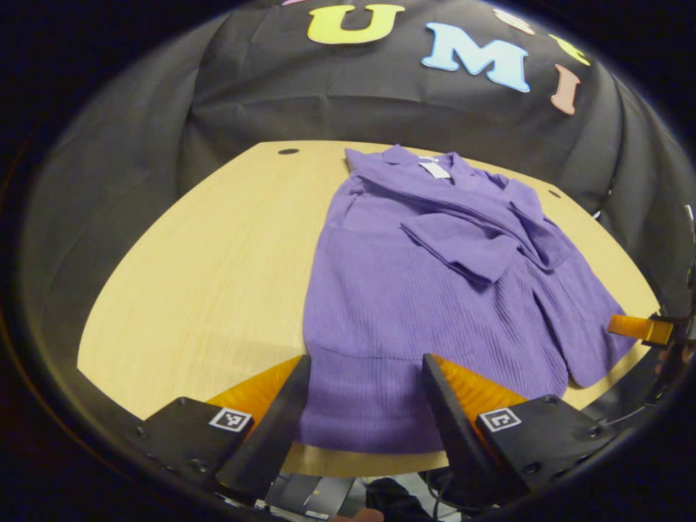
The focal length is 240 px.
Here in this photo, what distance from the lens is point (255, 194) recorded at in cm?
35.7

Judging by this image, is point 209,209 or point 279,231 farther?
point 209,209

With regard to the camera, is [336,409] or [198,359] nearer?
[336,409]

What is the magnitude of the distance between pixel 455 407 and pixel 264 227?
0.29 metres

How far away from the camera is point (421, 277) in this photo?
226mm

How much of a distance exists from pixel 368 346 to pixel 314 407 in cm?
7.0

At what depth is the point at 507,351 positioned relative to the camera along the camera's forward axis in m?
0.15

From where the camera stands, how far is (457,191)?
12.70 inches

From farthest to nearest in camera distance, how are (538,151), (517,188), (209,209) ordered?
(538,151), (517,188), (209,209)

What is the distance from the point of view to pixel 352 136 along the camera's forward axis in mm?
698

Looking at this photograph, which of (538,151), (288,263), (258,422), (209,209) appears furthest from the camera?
(538,151)

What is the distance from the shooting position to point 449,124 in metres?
0.60

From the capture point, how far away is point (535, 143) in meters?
0.56

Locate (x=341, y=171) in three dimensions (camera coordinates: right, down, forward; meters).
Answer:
(-0.017, -0.209, 0.445)

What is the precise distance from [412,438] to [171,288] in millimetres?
274

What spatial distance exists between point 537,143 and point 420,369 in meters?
0.99

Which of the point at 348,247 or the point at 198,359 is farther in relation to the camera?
the point at 348,247

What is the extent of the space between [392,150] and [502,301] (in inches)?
20.55

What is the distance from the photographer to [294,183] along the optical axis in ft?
1.29

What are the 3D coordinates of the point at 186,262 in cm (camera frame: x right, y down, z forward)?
(-19.6, 0.0, 23.2)

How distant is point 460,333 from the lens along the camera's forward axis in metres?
0.17

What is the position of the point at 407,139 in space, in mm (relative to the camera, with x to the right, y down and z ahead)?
(193, -477, 678)

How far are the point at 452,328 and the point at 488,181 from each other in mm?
509
